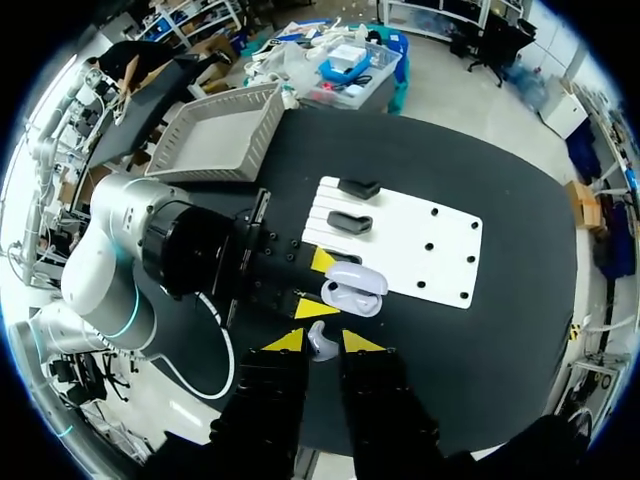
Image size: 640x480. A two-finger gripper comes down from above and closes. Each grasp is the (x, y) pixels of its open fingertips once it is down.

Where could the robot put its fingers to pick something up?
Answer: [[345, 241], [353, 212]]

